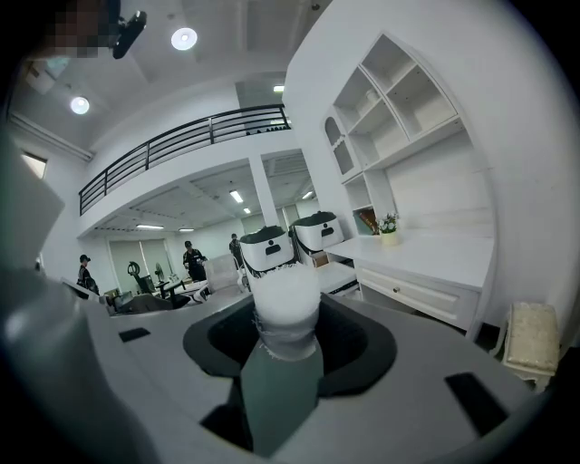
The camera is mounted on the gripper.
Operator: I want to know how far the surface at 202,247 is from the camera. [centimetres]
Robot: 467.9 cm
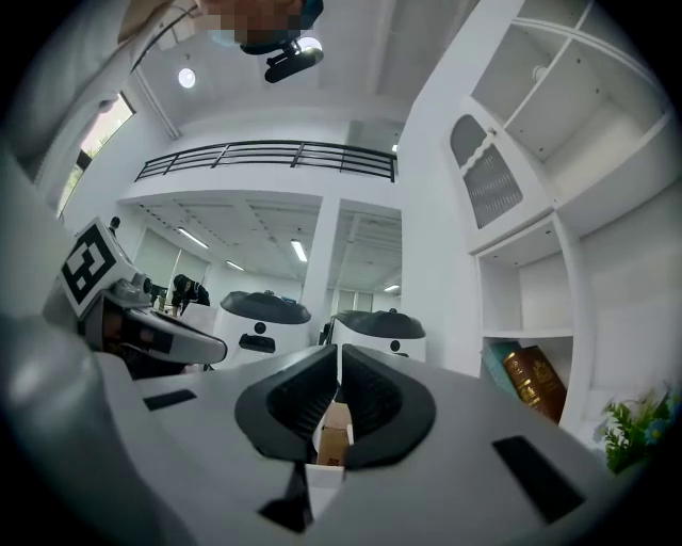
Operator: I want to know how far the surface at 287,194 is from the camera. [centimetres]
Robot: 186.3 cm
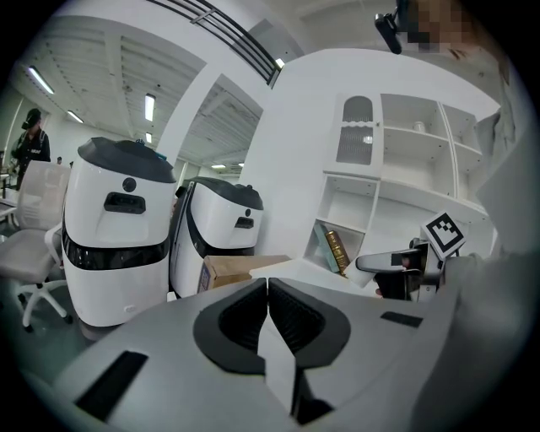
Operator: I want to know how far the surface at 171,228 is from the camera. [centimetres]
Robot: 84.0 cm
